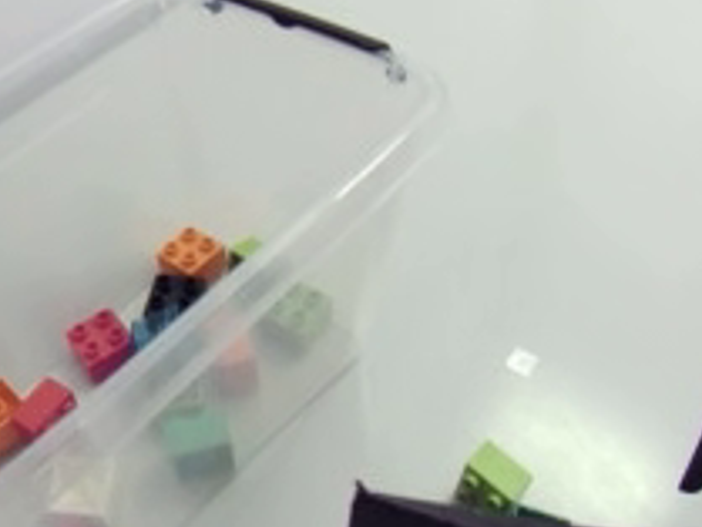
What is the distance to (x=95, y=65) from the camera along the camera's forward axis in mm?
371

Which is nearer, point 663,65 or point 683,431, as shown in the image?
point 683,431

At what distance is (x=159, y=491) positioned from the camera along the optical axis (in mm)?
308

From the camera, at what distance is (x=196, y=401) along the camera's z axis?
0.285 m

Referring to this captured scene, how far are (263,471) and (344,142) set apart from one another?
17.5 centimetres

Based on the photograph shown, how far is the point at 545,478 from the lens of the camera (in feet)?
1.299

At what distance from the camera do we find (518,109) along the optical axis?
1.993 ft

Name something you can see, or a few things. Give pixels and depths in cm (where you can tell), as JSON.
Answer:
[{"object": "clear rectangular plastic container", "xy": [41, 203]}, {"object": "thin black clip", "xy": [293, 18], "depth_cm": 35.0}]

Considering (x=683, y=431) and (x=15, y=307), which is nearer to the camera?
(x=15, y=307)

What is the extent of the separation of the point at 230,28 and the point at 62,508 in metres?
0.249

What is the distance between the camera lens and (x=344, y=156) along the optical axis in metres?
0.382

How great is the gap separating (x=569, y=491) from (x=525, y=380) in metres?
0.072

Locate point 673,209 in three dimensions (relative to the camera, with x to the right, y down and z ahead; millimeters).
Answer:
(246, -42, 538)

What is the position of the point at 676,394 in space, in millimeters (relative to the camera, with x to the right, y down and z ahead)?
(204, 73, 434)

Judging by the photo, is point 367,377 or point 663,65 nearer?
point 367,377

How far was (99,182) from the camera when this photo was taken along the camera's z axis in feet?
1.319

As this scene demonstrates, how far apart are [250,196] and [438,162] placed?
0.171m

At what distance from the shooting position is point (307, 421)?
41.3 centimetres
